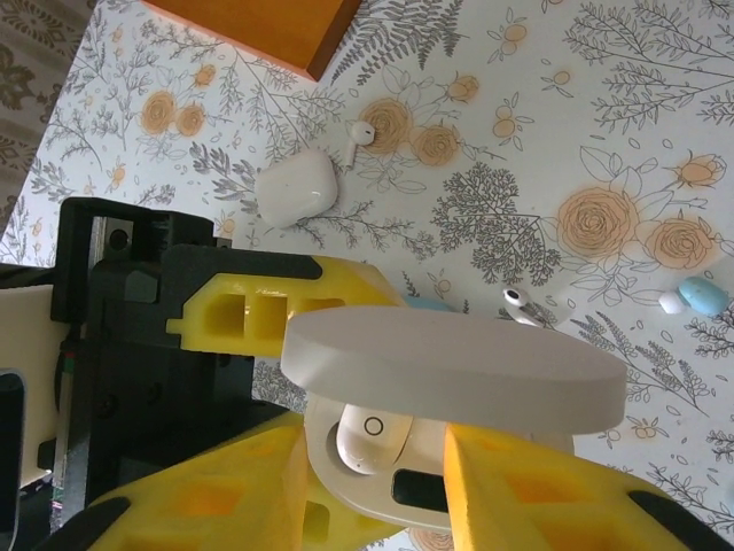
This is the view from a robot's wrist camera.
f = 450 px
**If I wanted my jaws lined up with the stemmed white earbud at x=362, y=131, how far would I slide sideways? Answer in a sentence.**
Measured sideways from the fingers, the position of the stemmed white earbud at x=362, y=131 is 4mm to the left.

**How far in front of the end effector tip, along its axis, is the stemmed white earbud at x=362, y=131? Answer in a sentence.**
Along where the gripper points, the separation between its tips and the stemmed white earbud at x=362, y=131 is 243mm.

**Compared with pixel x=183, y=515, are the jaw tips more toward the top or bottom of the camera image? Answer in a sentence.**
The jaw tips are nearer the top of the camera image than pixel x=183, y=515.

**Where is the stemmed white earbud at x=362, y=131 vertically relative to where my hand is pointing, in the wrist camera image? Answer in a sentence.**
The up/down offset of the stemmed white earbud at x=362, y=131 from the tool axis, in the gripper's own frame, is 32mm up.

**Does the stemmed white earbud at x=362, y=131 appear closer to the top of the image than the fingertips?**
Yes.

